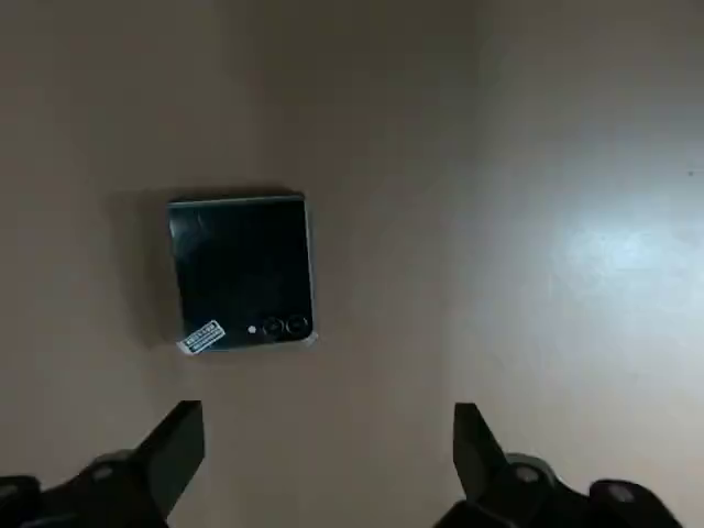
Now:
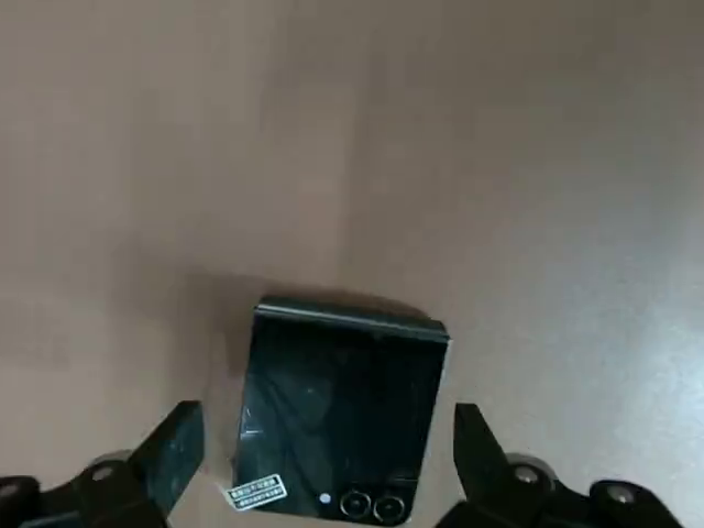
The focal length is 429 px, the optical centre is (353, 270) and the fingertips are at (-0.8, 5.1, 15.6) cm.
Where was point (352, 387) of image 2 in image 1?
[248, 245]
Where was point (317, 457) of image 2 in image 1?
[238, 300]
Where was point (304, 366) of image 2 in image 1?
[211, 236]
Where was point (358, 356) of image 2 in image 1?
[246, 222]
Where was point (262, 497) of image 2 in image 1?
[208, 339]
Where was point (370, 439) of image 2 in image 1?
[270, 279]
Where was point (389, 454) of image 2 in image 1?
[286, 286]
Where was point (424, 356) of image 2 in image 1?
[289, 213]
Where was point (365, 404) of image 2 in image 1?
[260, 254]
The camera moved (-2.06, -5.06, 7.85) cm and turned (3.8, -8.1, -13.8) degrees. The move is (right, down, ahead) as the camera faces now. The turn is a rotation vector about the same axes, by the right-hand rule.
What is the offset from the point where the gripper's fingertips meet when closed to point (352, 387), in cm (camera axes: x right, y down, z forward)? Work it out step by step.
Same point in image 1: (248, 245)
Lens distortion: small
With the camera's turn undone = (248, 245) rotated by (-3.8, 8.1, 13.8) degrees = (316, 257)
Shift in y = 257 - 387 = -130 px
Pixels from centre = 257 - 270 = -13 px
Depth = (focal length * move down - pixels from centre * move ahead) / shift = (429 * (-5.06) - (-13) * 7.85) / (-130) = (-2170.74 - (-102.05)) / (-130) = -2068.69 / (-130) = 15.9 cm
Right of the camera = (x - centre x) * depth / focal length = (352 - 353) * 15.9 / 429 = 0.0 cm
Down from the camera = (y - centre y) * depth / focal length = (387 - 270) * 15.9 / 429 = 4.3 cm
Offset = (right, down, depth) - fingertips = (0.0, 4.3, 15.9) - (-0.8, 5.1, 15.6) = (0.8, -0.8, 0.3) cm
Between the fingers? yes
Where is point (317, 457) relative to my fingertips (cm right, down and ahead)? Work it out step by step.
Same point in image 1: (238, 300)
Lens distortion: small
With the camera's turn undone = (238, 300) rotated by (-3.8, 8.1, 13.8) degrees = (293, 307)
Shift in y = 307 - 457 = -150 px
Pixels from centre = 307 - 270 = 37 px
Depth = (focal length * move down - pixels from centre * move ahead) / shift = (429 * (-5.06) - 37 * 7.85) / (-150) = (-2170.74 - 290.45) / (-150) = -2461.19 / (-150) = 16.4 cm
Right of the camera = (x - centre x) * depth / focal length = (317 - 353) * 16.4 / 429 = -1.4 cm
Down from the camera = (y - centre y) * depth / focal length = (457 - 270) * 16.4 / 429 = 7.1 cm
Offset = (right, down, depth) - fingertips = (-1.4, 7.1, 16.4) - (-0.8, 5.1, 15.6) = (-0.6, 2.0, 0.8) cm
Between the fingers? no
